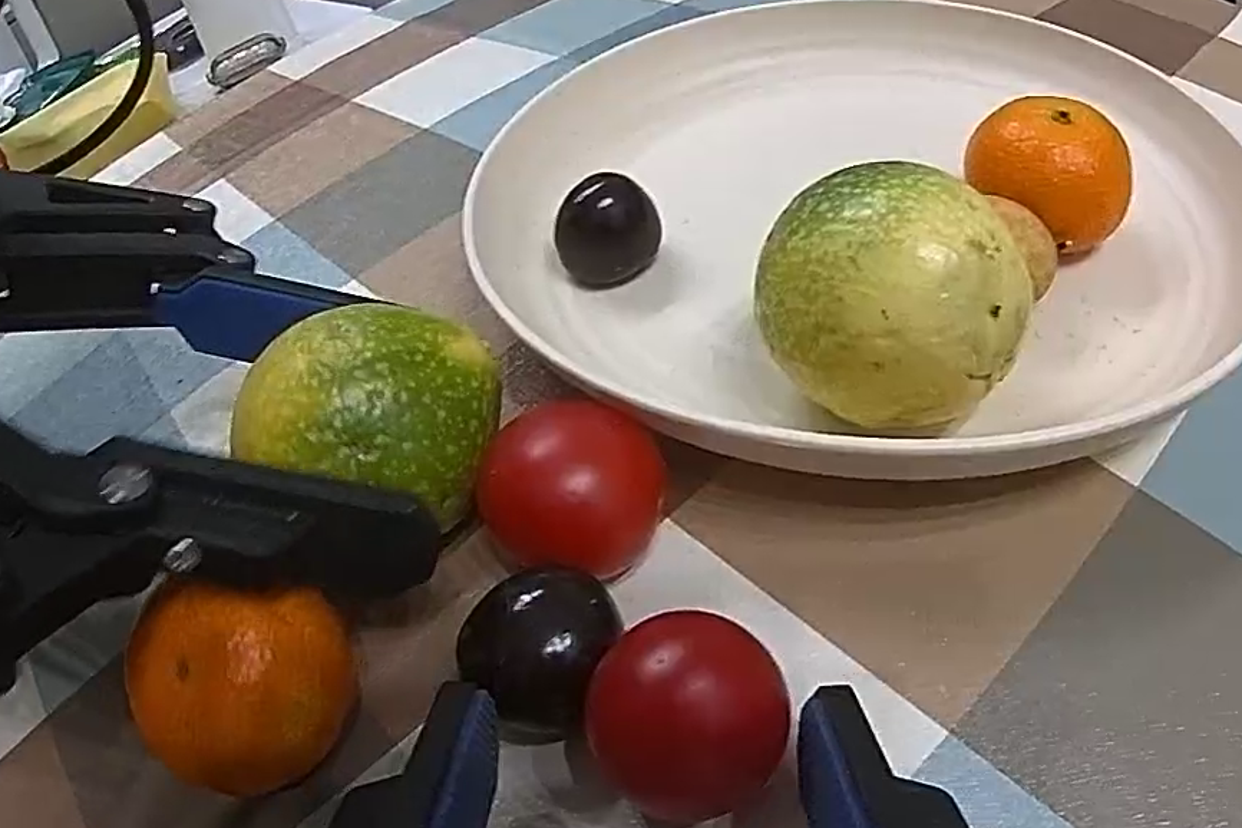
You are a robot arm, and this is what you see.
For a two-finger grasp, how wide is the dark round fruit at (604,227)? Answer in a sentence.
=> The dark round fruit at (604,227) is approximately 0.025 metres in width.
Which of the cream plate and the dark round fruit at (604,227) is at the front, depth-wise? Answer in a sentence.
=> Between the cream plate and the dark round fruit at (604,227), the lens is nearest to the dark round fruit.
